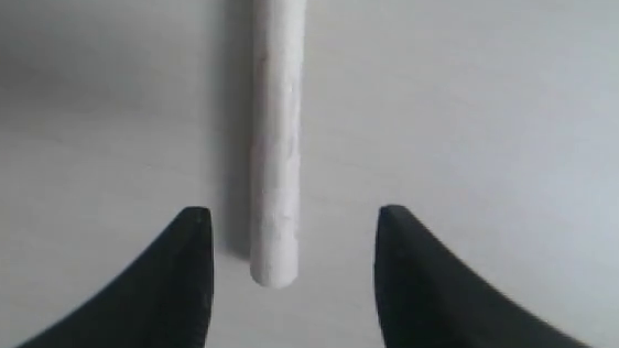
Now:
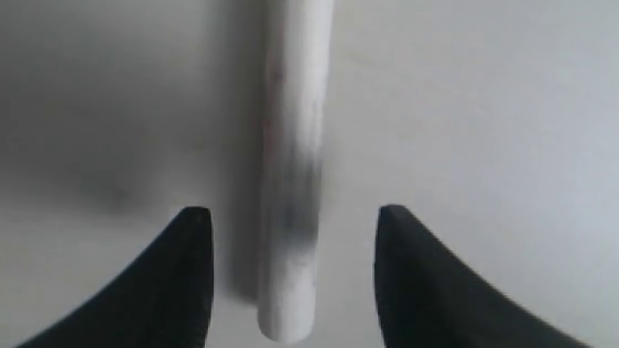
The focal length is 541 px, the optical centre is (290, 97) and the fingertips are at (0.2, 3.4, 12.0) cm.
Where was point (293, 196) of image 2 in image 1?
[278, 163]
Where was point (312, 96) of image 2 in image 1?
[290, 77]
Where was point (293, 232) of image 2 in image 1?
[279, 192]
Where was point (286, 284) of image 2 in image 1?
[273, 235]
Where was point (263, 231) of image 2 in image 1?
[253, 194]
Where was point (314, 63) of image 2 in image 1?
[291, 50]
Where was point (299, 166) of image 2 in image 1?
[282, 137]
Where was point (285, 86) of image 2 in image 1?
[268, 70]
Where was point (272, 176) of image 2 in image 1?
[260, 144]
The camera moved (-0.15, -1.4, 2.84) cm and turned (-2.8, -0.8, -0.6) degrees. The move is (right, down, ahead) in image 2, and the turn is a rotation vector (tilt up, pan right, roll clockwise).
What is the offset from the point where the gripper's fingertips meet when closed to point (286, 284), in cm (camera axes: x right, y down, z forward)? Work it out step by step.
Match in image 1: (273, 235)
Lens distortion: small
Without the rotation = (273, 235) rotated by (2.8, 0.8, 0.6) degrees = (279, 207)
Parallax in y = 207 - 284 = -77 px
Pixels from centre = 207 - 97 = 110 px
Depth = (focal length · move down - pixels from centre · move ahead) / parallax = (541 · (-1.4) - 110 · 2.84) / (-77) = (-757.4 - 312.4) / (-77) = -1069.8 / (-77) = 13.9 cm
Right of the camera = (x - centre x) · depth / focal length = (286 - 290) · 13.9 / 541 = -0.1 cm
Down from the camera = (y - centre y) · depth / focal length = (284 - 97) · 13.9 / 541 = 4.8 cm
Offset = (right, down, depth) - fingertips = (-0.1, 4.8, 13.9) - (0.2, 3.4, 12.0) = (-0.3, 1.4, 1.9) cm
Would the fingertips close on that exact spot? no
